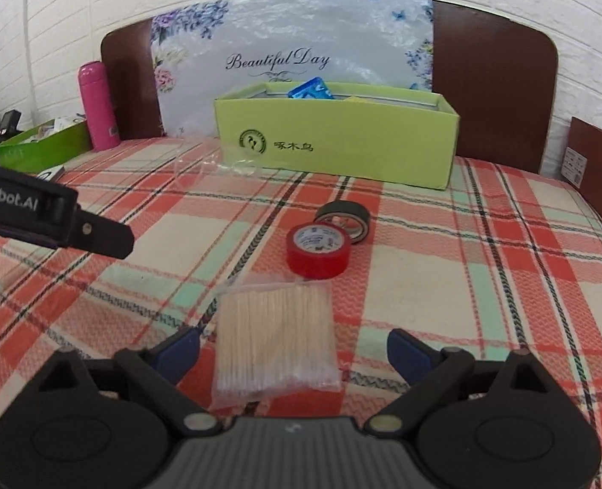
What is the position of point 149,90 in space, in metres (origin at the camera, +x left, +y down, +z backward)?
(0.292, -0.302, -0.514)

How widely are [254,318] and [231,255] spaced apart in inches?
2.89

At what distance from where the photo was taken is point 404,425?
0.180 feet

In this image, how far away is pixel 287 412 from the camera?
0.136 metres

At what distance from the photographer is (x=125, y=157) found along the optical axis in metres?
0.454

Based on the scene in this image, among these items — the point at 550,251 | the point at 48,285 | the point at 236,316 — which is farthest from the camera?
the point at 550,251

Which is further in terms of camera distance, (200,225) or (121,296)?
(200,225)

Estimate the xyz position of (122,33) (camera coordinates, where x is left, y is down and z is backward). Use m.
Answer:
(0.355, -0.433, -0.458)

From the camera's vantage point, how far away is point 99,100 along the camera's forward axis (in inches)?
19.41

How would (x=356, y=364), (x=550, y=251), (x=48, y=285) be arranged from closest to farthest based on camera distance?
(x=356, y=364) < (x=48, y=285) < (x=550, y=251)

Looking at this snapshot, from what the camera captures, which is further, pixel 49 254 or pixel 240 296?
pixel 49 254

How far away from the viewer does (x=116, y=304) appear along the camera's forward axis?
0.193 meters

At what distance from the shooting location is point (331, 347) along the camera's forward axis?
0.161 meters

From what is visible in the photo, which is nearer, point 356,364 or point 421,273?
point 356,364

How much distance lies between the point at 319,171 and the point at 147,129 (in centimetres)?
42.3

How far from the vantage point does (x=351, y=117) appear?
31.0cm

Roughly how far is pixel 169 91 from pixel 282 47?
23.0 centimetres

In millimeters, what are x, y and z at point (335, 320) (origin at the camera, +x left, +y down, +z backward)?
(-21, 46, -187)

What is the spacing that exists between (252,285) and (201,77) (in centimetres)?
44.1

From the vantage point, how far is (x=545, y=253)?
0.236 m

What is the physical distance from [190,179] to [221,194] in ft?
0.202

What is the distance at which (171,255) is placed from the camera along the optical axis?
24.1 cm

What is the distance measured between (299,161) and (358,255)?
165 millimetres
